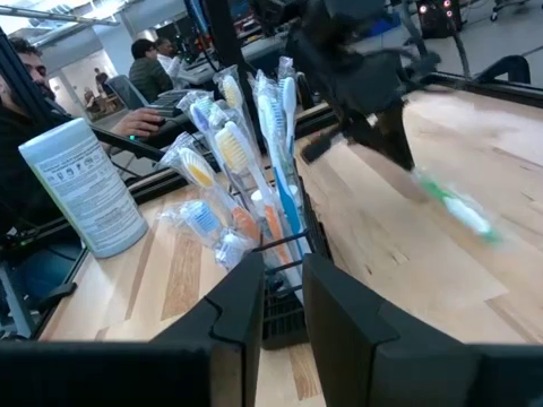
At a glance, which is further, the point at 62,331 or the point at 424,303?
the point at 62,331

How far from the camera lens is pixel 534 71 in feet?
9.100

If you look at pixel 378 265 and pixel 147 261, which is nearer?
pixel 378 265

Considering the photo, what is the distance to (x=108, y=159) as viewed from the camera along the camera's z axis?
58.3 cm

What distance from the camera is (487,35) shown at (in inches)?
156.28

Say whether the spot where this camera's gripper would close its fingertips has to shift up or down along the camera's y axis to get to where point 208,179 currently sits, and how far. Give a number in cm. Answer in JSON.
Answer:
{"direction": "up", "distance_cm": 3.4}

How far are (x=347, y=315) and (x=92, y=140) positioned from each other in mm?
580

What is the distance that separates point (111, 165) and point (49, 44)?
4.752m

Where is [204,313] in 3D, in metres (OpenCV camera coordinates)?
(-0.013, 0.021, 0.068)

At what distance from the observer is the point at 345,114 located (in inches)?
16.34

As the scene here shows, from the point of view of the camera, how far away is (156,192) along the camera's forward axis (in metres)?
0.771

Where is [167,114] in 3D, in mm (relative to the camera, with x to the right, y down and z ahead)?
(-337, -288, 1174)

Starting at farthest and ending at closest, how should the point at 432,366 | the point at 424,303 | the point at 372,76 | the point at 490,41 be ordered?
the point at 490,41
the point at 372,76
the point at 424,303
the point at 432,366

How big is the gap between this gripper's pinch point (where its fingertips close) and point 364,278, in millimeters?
259

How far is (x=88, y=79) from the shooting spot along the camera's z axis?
441.5 cm

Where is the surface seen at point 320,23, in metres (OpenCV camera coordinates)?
(0.047, -0.174, 0.358)

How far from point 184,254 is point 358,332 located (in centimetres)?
47.0

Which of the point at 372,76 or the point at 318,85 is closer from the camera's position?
the point at 372,76

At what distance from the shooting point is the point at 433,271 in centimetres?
32.9

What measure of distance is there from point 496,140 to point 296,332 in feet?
1.195

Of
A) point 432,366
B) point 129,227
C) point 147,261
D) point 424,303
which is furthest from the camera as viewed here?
point 129,227

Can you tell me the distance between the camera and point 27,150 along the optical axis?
1.676 feet

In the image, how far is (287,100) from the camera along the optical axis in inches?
11.67

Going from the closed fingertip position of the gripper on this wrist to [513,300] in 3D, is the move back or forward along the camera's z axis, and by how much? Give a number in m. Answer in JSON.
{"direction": "forward", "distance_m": 0.169}

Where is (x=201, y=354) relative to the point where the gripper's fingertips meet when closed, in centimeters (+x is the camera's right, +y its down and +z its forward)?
(-1.0, -0.4, -7.4)

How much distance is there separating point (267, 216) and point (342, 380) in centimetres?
17.6

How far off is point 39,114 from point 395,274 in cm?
67.4
